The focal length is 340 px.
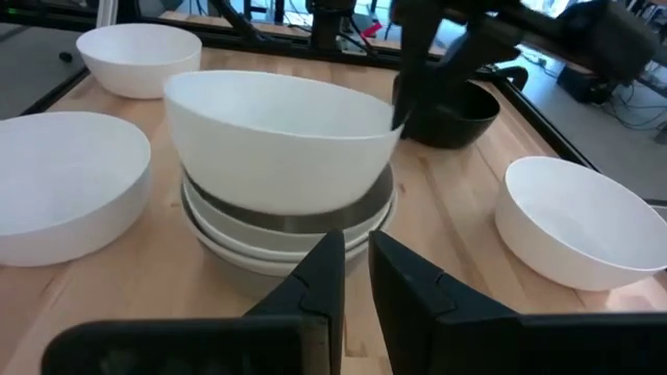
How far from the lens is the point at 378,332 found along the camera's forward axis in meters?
0.264

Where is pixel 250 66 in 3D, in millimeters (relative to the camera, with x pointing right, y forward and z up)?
(-145, 602, 212)

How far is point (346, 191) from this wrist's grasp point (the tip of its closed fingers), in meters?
0.090

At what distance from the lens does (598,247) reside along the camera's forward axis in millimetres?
356

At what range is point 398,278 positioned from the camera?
0.255 ft

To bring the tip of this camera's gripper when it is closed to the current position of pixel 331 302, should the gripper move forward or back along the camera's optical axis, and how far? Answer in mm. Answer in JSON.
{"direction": "back", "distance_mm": 47}

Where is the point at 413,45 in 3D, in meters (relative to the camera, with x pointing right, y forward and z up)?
(0.046, 0.191, 0.079)

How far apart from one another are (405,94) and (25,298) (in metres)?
0.305

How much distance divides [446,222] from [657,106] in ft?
13.193

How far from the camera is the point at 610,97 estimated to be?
318.0 centimetres

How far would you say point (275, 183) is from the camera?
0.586 feet

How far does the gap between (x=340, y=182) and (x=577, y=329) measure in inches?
6.14

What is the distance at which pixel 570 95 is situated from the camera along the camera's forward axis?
10.307 ft

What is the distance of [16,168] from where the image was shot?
1.007 feet

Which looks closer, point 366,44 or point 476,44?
point 476,44

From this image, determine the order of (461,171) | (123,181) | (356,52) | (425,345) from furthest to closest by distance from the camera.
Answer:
(356,52)
(461,171)
(123,181)
(425,345)

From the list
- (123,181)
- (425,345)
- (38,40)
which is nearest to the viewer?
(425,345)

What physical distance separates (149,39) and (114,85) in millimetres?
121

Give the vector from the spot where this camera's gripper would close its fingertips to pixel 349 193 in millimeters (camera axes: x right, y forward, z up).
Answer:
(0, 92, 14)

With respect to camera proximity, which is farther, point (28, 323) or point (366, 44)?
point (366, 44)

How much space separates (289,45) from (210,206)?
1.745 feet

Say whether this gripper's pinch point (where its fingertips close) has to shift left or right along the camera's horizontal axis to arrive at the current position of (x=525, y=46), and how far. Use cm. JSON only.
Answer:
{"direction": "right", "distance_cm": 9.8}

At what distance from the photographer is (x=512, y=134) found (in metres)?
0.543

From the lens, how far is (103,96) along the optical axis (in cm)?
46.6

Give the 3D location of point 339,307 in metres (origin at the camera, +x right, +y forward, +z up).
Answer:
(0.001, 0.065, -0.024)

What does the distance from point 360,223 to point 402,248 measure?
0.134 metres
